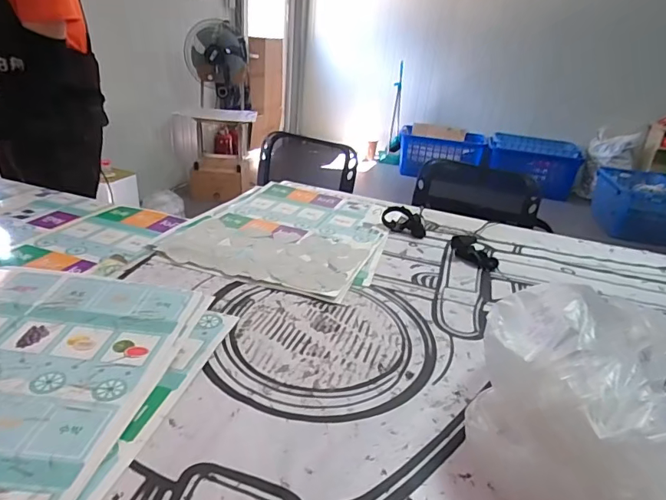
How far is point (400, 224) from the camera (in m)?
1.10
